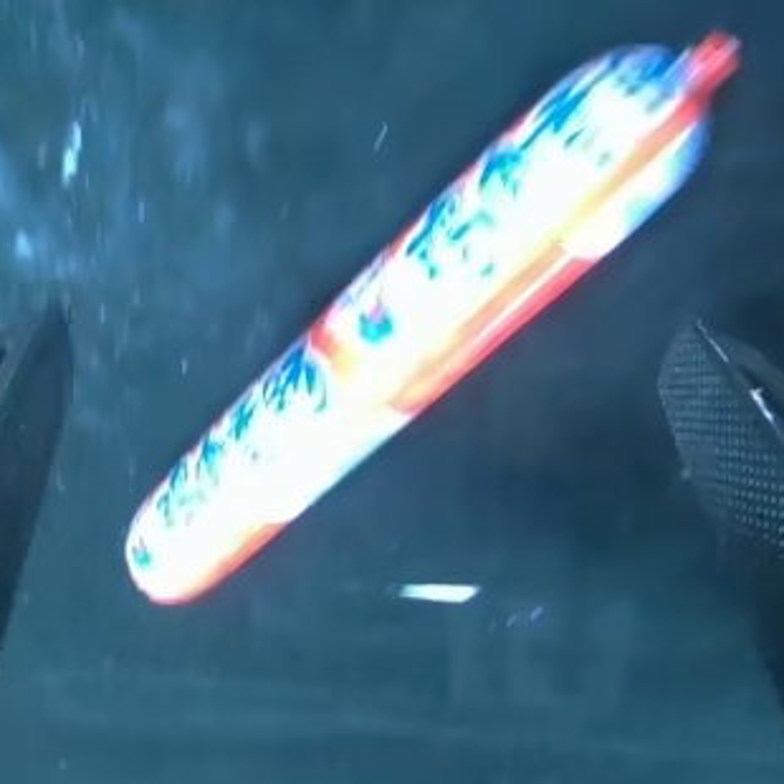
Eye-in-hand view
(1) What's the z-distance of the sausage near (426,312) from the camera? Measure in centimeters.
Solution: 14.9 cm.
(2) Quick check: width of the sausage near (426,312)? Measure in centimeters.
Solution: 2.8 cm.
